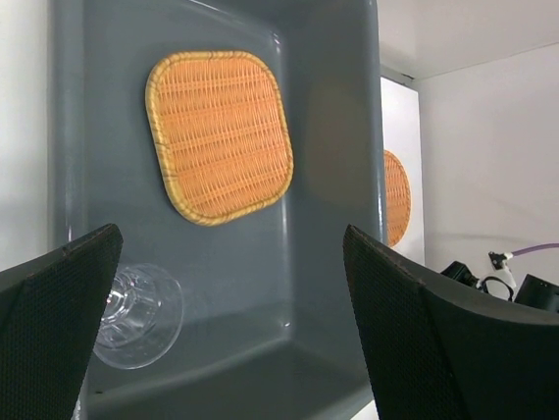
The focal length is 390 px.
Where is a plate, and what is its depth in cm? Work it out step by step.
Position in the image: (219, 135)
Edges: (201, 51), (240, 216)
Size in pixels = √((240 − 201)² + (216 − 51)²) = 170 px
Real size ≈ 19.9 cm
Depth = focal length × real size / size in pixels = 390 × 19.9 / 170 = 45.7 cm
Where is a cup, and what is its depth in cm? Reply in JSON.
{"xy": [138, 314], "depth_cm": 39.6}
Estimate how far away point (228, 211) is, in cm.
45.7
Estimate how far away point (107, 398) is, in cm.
37.0
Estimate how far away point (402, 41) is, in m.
0.675
